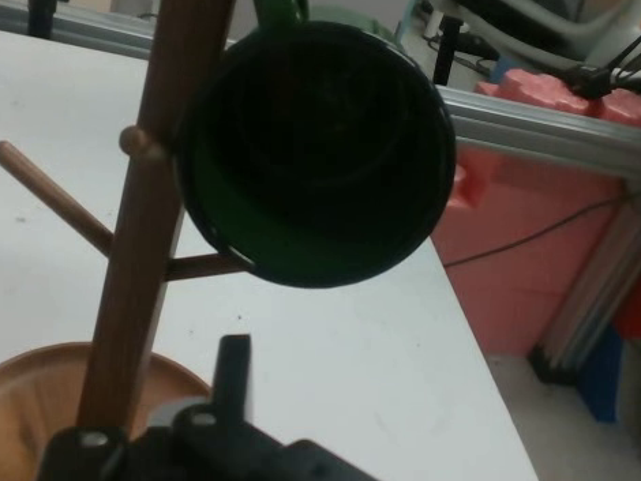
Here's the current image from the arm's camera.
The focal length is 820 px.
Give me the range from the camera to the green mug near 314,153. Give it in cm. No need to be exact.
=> Roughly 35 cm from the viewpoint.
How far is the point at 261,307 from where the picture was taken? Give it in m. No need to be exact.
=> 0.57 m.
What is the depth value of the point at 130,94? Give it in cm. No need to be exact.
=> 77 cm, roughly.
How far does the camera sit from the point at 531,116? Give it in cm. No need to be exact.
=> 119 cm from the camera.
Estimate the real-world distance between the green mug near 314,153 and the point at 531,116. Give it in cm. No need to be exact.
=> Just about 90 cm.
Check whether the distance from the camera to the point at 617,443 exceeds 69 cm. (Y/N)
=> Y
